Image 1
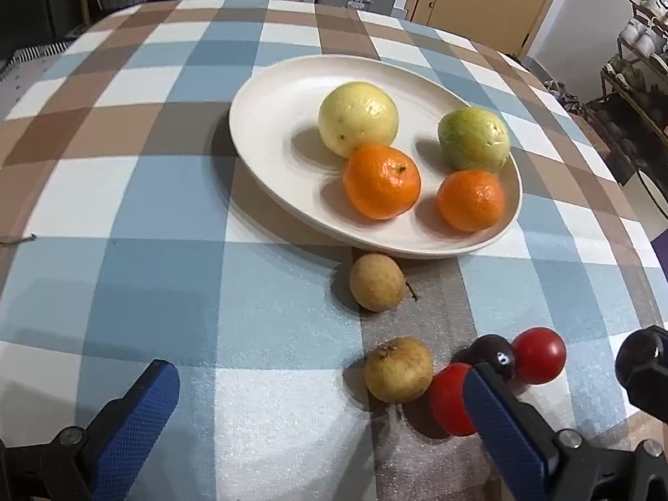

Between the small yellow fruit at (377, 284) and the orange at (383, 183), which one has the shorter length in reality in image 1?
The small yellow fruit
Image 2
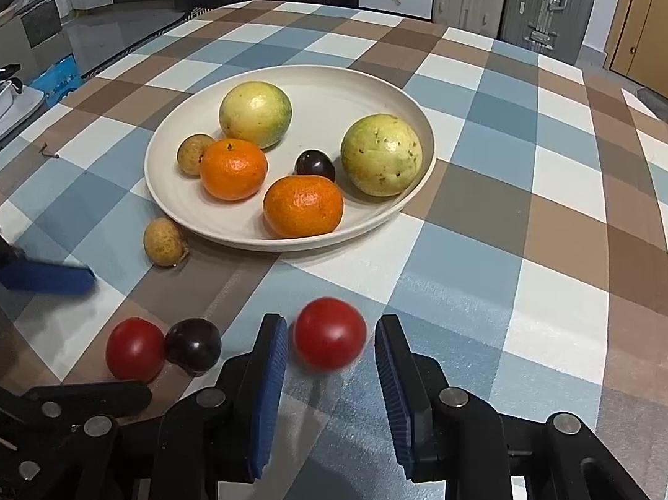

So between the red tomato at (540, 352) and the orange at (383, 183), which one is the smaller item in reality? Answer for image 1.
The red tomato
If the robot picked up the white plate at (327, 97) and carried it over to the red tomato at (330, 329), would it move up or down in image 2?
Down
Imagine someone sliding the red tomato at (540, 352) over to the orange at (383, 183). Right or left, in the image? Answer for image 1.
Left
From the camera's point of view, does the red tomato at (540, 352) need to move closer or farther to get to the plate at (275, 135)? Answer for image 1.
Farther
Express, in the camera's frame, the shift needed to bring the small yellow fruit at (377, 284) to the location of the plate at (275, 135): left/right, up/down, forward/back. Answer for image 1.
Left by 5.4 cm, up by 9.2 cm, forward by 6.5 cm
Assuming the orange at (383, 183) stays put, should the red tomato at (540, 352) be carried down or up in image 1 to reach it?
Up
